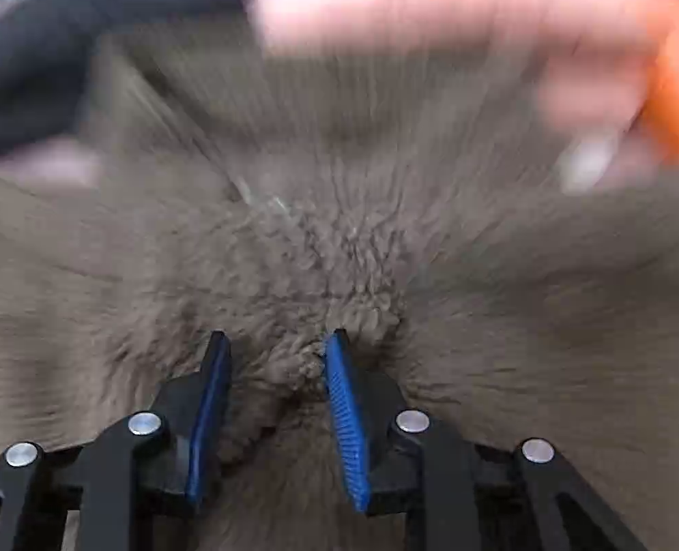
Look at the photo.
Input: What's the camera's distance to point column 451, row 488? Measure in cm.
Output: Depth: 6.7 centimeters.
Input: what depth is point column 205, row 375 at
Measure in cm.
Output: Close to 9.8 centimeters.
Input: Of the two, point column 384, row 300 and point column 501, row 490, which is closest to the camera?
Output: I'd say point column 501, row 490.
